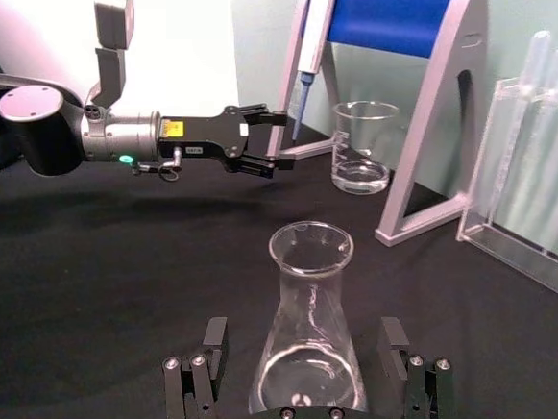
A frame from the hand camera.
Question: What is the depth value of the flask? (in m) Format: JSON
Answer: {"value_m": 0.199}

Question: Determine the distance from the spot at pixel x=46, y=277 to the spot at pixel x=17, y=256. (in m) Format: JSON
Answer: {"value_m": 0.067}

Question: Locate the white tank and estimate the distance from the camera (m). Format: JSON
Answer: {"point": null, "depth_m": null}

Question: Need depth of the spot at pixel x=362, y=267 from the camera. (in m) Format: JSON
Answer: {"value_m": 0.406}

